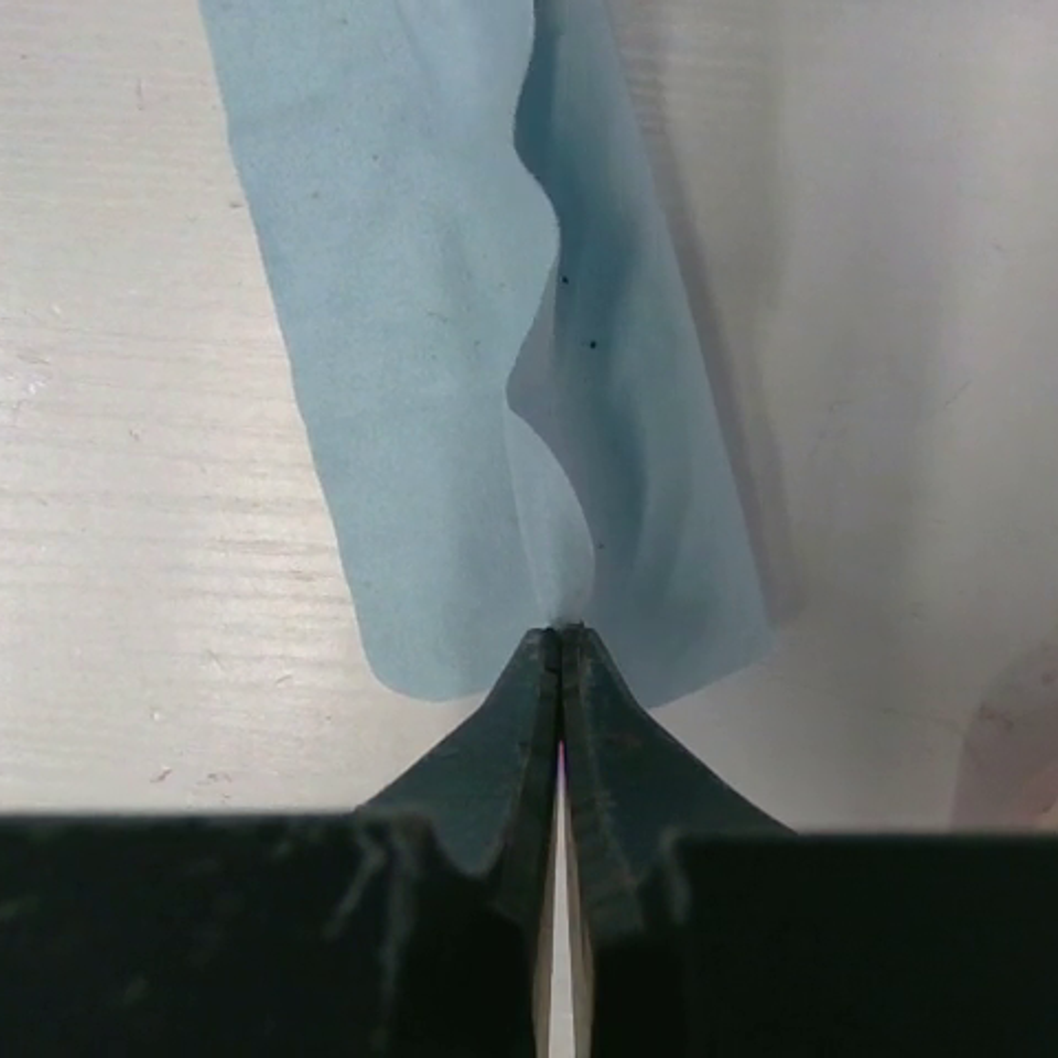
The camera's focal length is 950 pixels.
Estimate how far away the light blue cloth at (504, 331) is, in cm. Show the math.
Physical size ≈ 7.2 cm
Edge pixels: (296, 386), (682, 286)
Apparent size = √((682 − 296)² + (386 − 286)²) = 399 px
Depth = focal length × physical size / apparent size = 950 × 7.2 / 399 = 17.1 cm
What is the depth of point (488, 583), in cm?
17.4
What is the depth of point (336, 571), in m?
0.179
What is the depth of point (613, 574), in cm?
17.1
